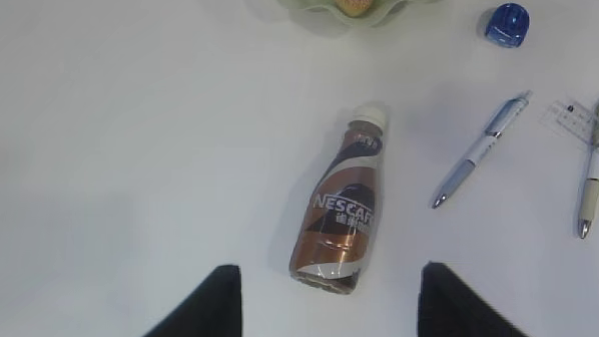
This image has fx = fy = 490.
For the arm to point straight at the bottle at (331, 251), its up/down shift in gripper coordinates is 12 cm down.
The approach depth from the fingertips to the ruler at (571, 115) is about 36 cm.
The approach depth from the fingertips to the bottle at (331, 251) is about 23 cm.
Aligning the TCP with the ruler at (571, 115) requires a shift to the right.
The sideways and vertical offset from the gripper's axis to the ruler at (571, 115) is 23 cm right and 5 cm down.
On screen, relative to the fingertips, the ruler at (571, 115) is higher.
